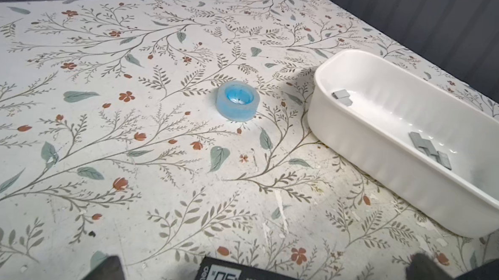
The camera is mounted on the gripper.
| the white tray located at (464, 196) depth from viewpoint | 26 cm |
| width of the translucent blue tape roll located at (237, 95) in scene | 5 cm |
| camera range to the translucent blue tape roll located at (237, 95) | 36 cm |
